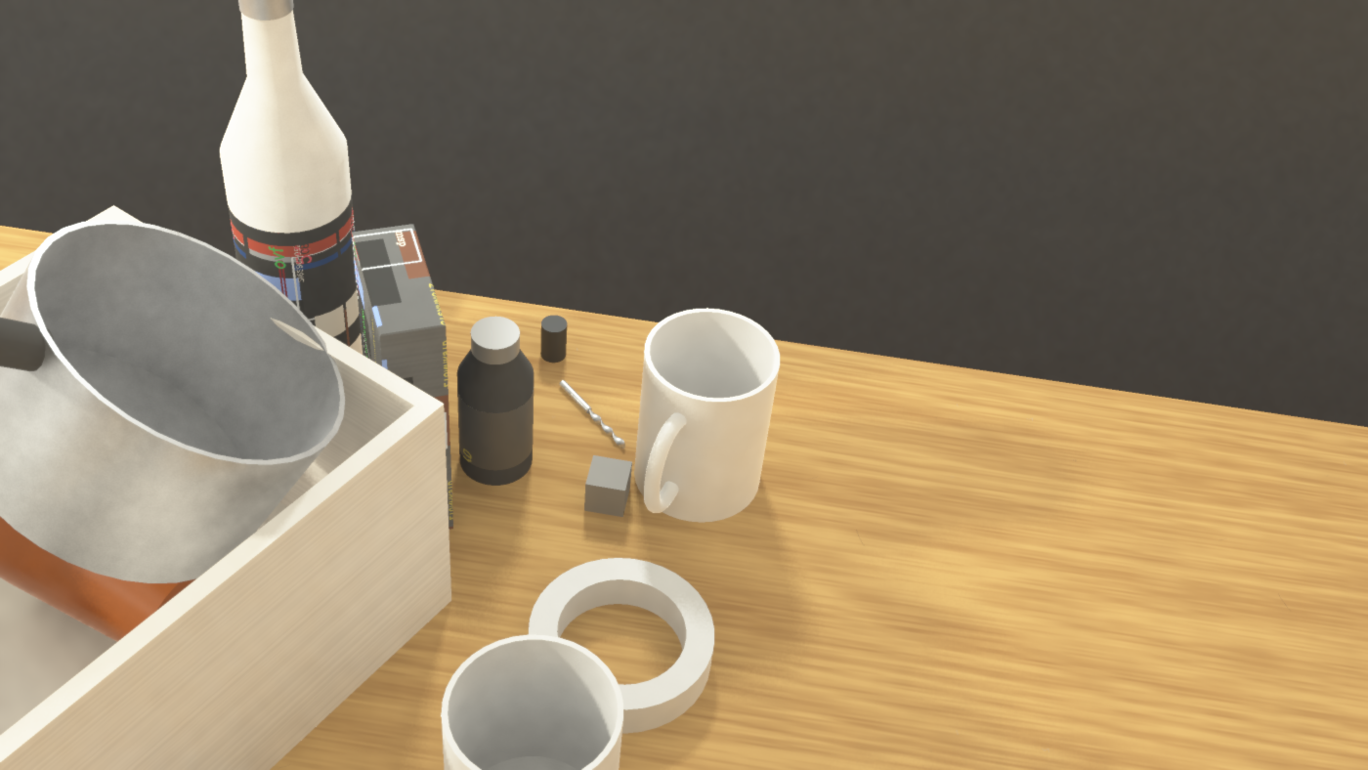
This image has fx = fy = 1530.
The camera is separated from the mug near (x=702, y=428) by 94 cm.
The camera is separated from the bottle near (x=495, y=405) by 95 cm.
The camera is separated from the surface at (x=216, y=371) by 87 cm.
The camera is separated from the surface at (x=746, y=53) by 125 cm.
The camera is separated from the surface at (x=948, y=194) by 132 cm.
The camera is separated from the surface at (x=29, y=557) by 85 cm.
